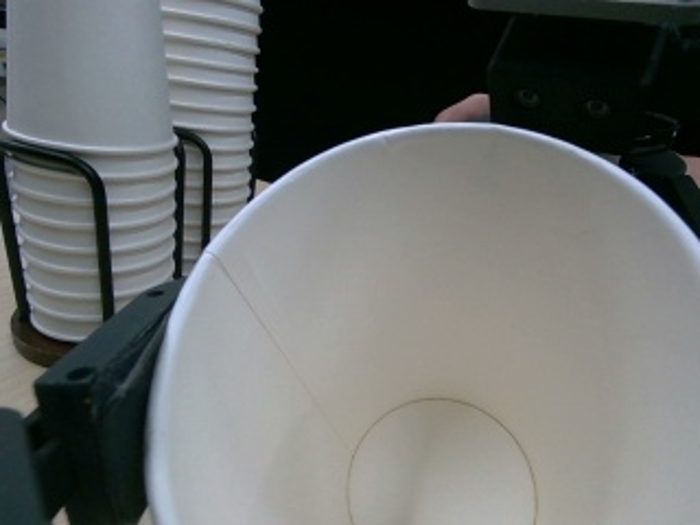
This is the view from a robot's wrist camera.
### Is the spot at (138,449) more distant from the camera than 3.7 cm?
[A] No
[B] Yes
[B] Yes

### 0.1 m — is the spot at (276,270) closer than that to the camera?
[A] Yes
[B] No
[A] Yes

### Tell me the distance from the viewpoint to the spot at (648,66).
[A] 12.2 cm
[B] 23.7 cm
[A] 12.2 cm

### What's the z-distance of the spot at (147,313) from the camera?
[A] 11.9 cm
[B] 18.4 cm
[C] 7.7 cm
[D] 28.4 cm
[C] 7.7 cm

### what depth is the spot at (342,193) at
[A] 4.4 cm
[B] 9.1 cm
[B] 9.1 cm

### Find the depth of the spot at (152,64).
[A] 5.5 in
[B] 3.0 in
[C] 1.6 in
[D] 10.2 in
[D] 10.2 in

